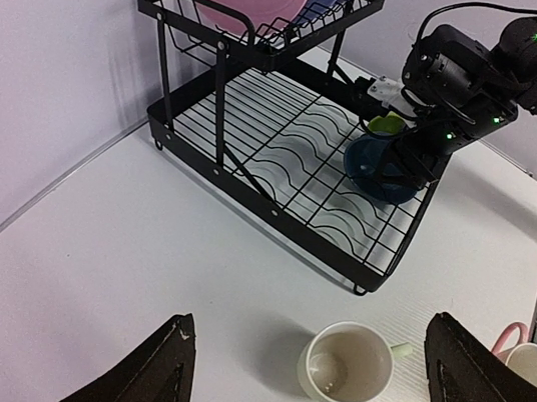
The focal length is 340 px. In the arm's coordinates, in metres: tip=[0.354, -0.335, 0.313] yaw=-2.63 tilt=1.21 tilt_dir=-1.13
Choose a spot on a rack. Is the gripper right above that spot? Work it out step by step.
Rack: at (290, 218)
Where the gripper would land: (257, 398)
Gap right in the image ≈ 0.019 m
Gap up in the image ≈ 0.197 m
Image right, in the arm's axes = (cos(yaw), sin(yaw)) = (cos(-2.63), sin(-2.63)) = (-0.872, -0.490)
Image up, in the arm's axes = (-sin(yaw), cos(yaw)) = (0.490, -0.872)
Move = gap right * image right + gap up * image up = 0.019 * (-0.872, -0.490) + 0.197 * (0.490, -0.872) = (0.080, -0.181) m
Goal = tip + move = (0.354, -0.335) + (0.080, -0.181) = (0.434, -0.516) m
Distance to move = sqrt(0.080^2 + (-0.181)^2) = 0.198 m
Lined up (within 0.02 m)? 0.198 >= 0.02, so no
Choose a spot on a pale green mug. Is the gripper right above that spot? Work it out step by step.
Pale green mug: at (345, 368)
Where the gripper would land: (257, 398)
Gap right in the image ≈ 0.097 m
Gap up in the image ≈ 0.038 m
Image right, in the arm's axes = (cos(yaw), sin(yaw)) = (cos(-2.63), sin(-2.63)) = (-0.872, -0.490)
Image up, in the arm's axes = (-sin(yaw), cos(yaw)) = (0.490, -0.872)
Move = gap right * image right + gap up * image up = 0.097 * (-0.872, -0.490) + 0.038 * (0.490, -0.872) = (-0.066, -0.081) m
Goal = tip + move = (0.354, -0.335) + (-0.066, -0.081) = (0.288, -0.416) m
Distance to move = sqrt((-0.066)^2 + (-0.081)^2) = 0.104 m
Lined up (within 0.02 m)? 0.104 >= 0.02, so no
